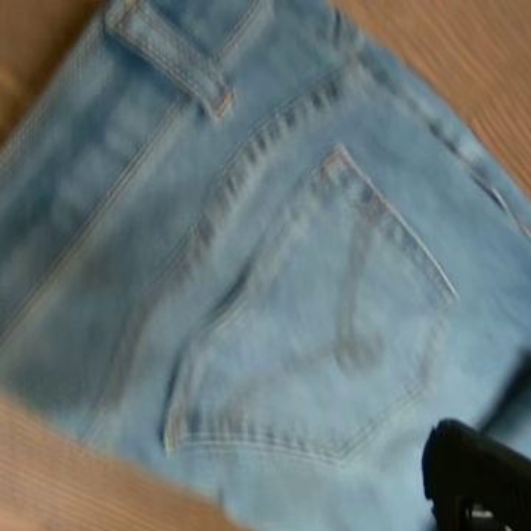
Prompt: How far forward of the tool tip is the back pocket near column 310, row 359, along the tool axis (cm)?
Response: Looks like 13.5 centimetres.

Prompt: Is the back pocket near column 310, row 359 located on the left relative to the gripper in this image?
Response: no

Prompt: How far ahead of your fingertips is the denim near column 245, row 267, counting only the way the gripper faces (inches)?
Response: About 5.2 inches, forward only.

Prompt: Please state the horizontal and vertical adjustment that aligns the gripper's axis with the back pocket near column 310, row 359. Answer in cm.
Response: It's 5.7 centimetres to the right and 8.2 centimetres down in the gripper's frame.

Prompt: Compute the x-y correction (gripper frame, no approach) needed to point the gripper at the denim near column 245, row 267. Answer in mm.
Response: The sideways and vertical offset from the gripper's axis to the denim near column 245, row 267 is 20 millimetres to the right and 27 millimetres down.

